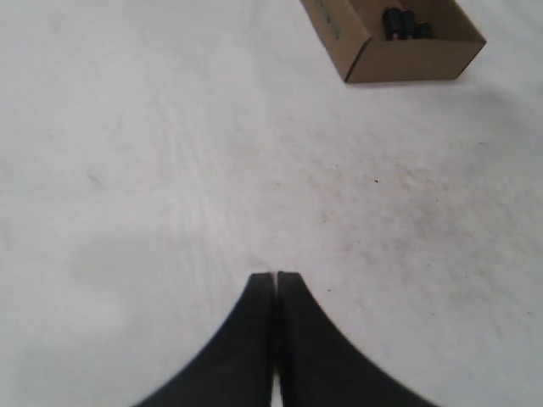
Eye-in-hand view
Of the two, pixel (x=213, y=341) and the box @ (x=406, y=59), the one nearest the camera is pixel (x=213, y=341).
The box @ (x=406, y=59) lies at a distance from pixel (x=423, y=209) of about 150mm.
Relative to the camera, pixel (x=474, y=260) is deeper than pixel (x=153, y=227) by 58mm.
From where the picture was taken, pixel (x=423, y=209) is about 336mm away.
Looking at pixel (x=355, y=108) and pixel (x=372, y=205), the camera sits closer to pixel (x=372, y=205).
